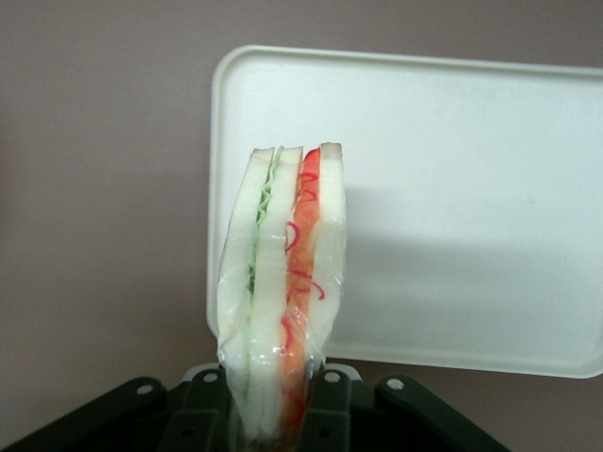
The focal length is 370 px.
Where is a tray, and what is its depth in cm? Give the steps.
Location: (452, 207)
Endpoints: (398, 363), (419, 58)
Apparent size = √((419 - 398)² + (363 - 58)²) = 306 px
Real size ≈ 27.5 cm
Depth = focal length · real size / apparent size = 370 · 27.5 / 306 = 33.3 cm
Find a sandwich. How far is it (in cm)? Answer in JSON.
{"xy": [283, 282], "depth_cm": 14.0}
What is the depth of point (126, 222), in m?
0.34
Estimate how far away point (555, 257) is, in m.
0.33
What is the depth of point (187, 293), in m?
0.35
